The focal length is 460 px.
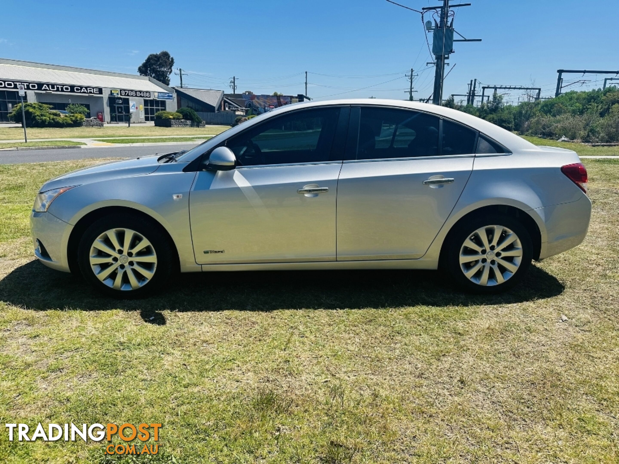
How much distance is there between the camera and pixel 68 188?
3947 millimetres

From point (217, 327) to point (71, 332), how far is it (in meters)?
1.08

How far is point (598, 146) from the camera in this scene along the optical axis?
20688 millimetres

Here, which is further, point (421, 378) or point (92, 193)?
point (92, 193)

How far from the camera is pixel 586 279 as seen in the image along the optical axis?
15.0 ft

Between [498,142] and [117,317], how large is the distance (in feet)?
11.7

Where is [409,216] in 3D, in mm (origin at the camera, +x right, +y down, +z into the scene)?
(859, -134, 3912)

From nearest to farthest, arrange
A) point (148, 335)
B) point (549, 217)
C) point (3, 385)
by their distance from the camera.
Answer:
point (3, 385) < point (148, 335) < point (549, 217)

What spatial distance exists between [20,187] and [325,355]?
8.42 meters

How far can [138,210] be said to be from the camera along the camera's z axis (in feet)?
12.7

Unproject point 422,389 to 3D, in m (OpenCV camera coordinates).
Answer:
(0.69, 0.96, 2.78)

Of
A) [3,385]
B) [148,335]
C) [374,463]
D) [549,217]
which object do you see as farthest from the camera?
[549,217]

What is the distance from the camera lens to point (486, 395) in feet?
8.96

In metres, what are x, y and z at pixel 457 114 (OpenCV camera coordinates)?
(1.35, -1.07, 4.14)

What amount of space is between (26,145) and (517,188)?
896 inches

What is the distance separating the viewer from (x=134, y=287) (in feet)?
13.0

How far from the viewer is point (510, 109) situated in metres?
37.1

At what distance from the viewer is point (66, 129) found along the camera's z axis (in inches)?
1393

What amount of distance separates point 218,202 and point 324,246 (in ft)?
3.22

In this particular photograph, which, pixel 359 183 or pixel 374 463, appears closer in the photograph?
pixel 374 463

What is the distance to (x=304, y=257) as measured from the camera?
3979mm

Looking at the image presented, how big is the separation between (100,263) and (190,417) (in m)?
1.96

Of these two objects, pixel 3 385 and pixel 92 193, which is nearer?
pixel 3 385
